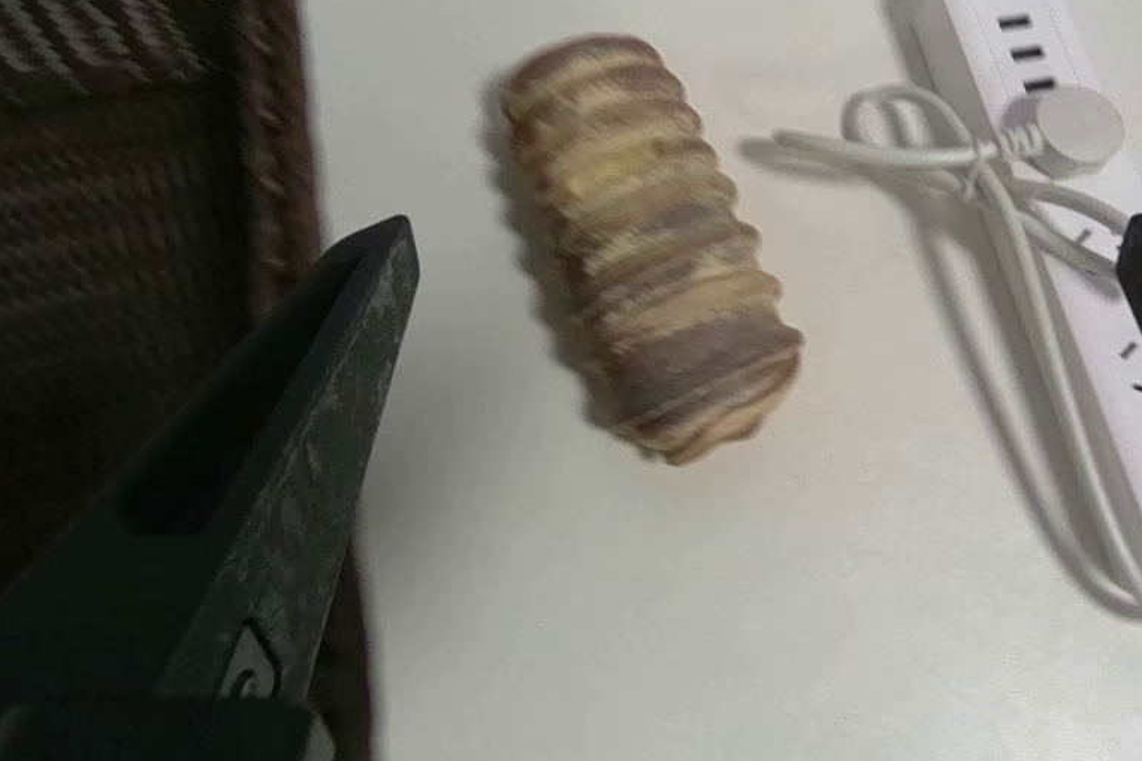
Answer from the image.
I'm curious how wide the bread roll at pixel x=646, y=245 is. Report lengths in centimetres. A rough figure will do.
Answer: 8 centimetres
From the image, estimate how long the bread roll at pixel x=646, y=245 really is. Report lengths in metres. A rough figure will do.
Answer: 0.15 metres
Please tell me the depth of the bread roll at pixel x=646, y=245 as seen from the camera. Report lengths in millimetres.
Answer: 313 millimetres
